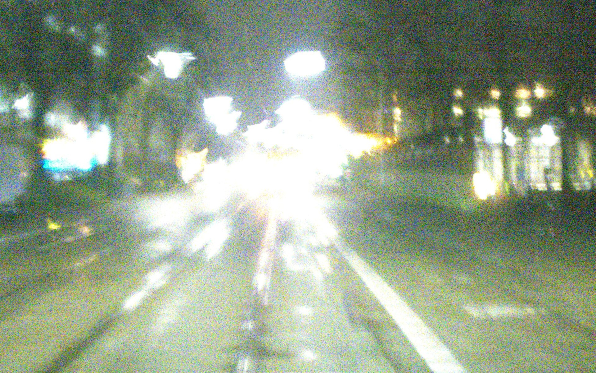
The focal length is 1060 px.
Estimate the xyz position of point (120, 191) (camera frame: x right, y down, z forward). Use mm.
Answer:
(-10085, 512, 61029)

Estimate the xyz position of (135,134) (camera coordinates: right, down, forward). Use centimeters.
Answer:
(-1012, -301, 6706)

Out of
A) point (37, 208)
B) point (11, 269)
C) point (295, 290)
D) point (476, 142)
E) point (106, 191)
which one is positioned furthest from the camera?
point (106, 191)

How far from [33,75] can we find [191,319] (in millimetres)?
32300

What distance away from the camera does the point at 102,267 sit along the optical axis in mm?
16901

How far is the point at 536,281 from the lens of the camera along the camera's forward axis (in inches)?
591

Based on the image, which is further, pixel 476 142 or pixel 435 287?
pixel 476 142

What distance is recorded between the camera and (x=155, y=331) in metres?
10.3

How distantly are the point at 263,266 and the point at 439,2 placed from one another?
34.4 m

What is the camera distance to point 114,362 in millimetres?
8539

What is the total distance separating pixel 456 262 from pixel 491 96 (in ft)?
73.1

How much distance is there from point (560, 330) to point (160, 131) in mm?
66887

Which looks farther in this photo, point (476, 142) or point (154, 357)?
point (476, 142)

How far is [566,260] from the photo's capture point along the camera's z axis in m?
17.9

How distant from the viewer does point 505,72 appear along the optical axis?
128 ft

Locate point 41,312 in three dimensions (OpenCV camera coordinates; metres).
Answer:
(-2.75, 1.39, 11.48)

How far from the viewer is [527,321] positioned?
36.1 ft

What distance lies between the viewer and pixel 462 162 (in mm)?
38866

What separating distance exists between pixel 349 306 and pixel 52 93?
111 feet

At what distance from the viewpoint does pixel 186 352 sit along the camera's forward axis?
8.93 m

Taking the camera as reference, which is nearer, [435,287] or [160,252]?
[435,287]

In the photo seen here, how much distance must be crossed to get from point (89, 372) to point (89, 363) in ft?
1.48

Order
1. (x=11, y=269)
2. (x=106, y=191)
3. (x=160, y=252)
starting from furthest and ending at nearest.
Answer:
1. (x=106, y=191)
2. (x=160, y=252)
3. (x=11, y=269)
